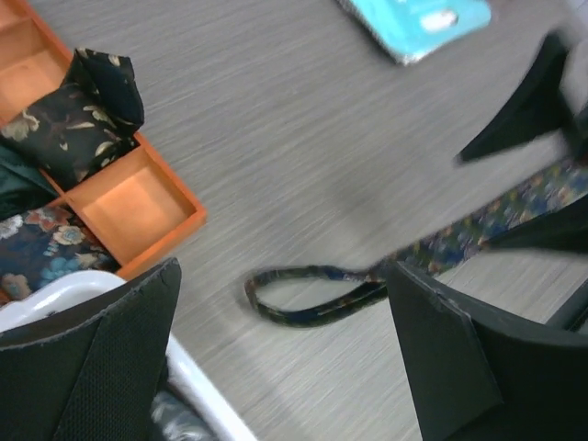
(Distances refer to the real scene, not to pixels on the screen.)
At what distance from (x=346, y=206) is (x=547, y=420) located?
384 mm

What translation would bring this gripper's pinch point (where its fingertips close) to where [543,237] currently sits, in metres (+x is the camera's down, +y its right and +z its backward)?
(-0.007, 0.183, -0.109)

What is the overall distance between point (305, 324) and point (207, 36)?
0.369m

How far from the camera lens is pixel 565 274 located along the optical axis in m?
0.507

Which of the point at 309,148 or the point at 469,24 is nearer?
the point at 309,148

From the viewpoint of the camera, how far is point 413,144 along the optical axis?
49.0 centimetres

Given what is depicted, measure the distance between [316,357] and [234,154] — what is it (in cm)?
24.6

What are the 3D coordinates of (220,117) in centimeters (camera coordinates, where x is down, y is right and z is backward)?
(-12.5, -8.9, -42.7)

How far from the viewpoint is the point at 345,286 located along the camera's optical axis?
418 millimetres

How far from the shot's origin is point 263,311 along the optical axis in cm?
38.8

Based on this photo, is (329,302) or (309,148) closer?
(329,302)

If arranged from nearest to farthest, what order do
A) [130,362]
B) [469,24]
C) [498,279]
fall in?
[130,362] → [498,279] → [469,24]

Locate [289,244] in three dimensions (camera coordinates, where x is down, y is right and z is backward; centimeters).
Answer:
(2.5, -0.6, -41.3)

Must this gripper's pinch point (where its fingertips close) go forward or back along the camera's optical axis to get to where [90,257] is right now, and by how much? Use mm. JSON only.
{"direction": "forward", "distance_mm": 145}

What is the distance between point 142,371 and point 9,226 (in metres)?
0.239

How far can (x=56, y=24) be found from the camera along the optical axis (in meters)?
0.403

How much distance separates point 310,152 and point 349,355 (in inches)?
9.52

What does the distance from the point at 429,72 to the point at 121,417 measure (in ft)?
1.861

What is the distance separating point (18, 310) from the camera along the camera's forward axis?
239 mm

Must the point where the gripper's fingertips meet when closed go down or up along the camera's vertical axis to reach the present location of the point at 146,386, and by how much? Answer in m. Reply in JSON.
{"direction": "down", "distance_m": 0.034}

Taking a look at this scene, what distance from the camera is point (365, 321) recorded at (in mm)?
415

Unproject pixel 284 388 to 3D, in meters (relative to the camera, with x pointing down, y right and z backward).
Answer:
(0.173, -0.011, -0.375)

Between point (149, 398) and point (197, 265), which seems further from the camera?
point (197, 265)

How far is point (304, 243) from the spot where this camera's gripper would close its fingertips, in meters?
0.269

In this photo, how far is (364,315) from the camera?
0.416m

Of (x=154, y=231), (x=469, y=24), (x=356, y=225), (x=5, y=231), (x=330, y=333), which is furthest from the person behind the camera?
(x=469, y=24)

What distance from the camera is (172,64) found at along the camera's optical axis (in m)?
0.426
